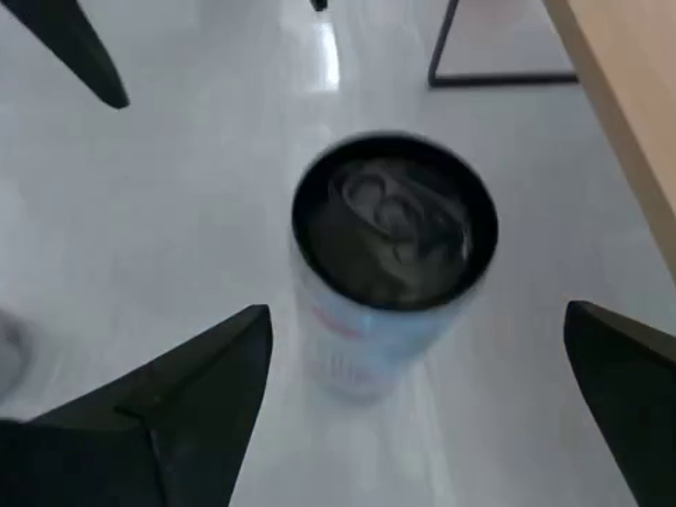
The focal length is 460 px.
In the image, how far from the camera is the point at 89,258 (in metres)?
0.279

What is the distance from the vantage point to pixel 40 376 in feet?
0.822

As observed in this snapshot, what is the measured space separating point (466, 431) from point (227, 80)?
0.286 metres

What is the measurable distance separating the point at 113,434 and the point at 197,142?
286 mm

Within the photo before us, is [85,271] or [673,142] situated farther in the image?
[85,271]

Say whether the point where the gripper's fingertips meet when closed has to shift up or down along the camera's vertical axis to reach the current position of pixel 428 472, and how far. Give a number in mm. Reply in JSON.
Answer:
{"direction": "down", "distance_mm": 95}

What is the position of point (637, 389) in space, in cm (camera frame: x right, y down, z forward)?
(5.4, 2.4, 7.7)

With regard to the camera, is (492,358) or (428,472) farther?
(492,358)

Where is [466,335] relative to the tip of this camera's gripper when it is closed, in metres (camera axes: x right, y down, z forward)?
(0.055, 0.030, 0.157)

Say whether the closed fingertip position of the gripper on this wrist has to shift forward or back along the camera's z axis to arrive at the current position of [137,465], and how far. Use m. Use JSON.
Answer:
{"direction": "back", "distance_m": 0.048}

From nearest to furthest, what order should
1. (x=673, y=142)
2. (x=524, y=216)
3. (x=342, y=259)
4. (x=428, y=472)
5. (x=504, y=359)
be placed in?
1. (x=342, y=259)
2. (x=673, y=142)
3. (x=428, y=472)
4. (x=504, y=359)
5. (x=524, y=216)

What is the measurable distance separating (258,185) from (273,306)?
0.084 meters

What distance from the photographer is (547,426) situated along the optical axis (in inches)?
9.57

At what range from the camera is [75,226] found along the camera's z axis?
0.945 feet

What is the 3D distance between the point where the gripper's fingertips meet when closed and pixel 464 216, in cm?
3.0

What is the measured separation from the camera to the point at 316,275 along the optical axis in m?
0.114

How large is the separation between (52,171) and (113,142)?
3.9cm

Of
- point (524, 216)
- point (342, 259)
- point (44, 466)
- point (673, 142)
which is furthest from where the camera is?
point (524, 216)

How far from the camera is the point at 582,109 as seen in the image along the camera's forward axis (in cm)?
34.4

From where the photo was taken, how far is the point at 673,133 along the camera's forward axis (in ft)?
0.484

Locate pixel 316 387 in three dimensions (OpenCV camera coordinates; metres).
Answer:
(-0.011, 0.073, 0.250)

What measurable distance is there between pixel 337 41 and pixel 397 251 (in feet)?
1.000

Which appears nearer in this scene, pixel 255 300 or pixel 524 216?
pixel 255 300

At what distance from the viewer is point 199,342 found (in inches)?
3.39

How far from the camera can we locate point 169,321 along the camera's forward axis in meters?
0.264

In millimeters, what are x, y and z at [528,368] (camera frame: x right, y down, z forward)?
(111, 67, 257)

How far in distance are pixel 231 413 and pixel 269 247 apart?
0.204 m
